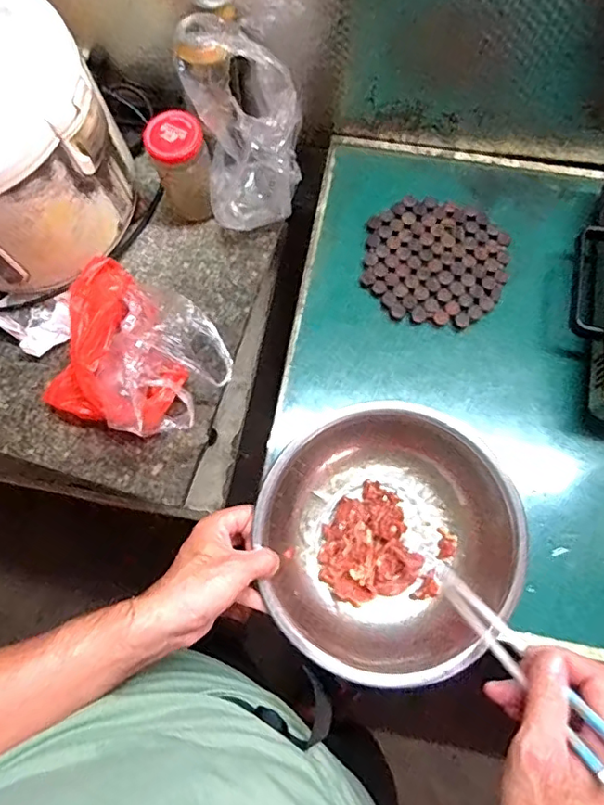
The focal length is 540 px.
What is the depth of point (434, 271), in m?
0.649
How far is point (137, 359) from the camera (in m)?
0.553
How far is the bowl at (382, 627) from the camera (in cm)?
50.1
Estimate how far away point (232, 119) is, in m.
0.574
